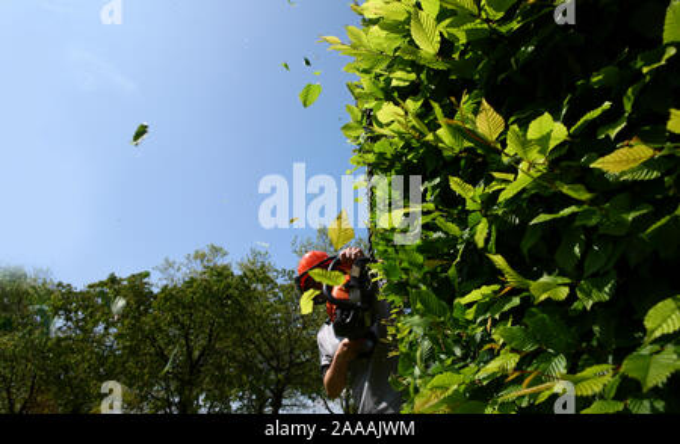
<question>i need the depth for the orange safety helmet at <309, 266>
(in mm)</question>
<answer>2578 millimeters</answer>
